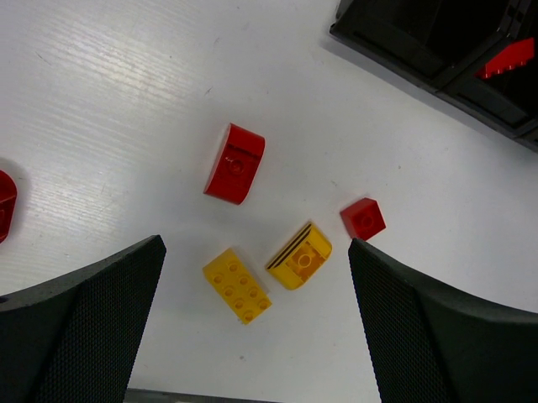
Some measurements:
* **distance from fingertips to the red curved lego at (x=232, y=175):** 126 mm.
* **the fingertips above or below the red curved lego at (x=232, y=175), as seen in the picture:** Below.
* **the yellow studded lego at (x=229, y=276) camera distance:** 283 mm.
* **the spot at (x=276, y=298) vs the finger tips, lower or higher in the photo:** Lower.
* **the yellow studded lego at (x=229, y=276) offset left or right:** Left 28 mm.
